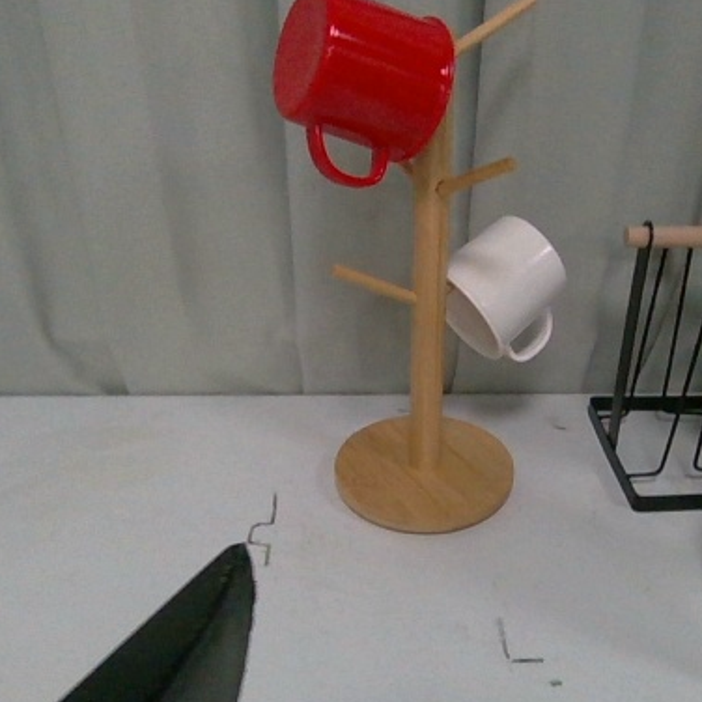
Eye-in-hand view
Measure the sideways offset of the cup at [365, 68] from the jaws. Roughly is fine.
For the cup at [365, 68]: 3 cm to the left.
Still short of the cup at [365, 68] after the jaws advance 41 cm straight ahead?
nope
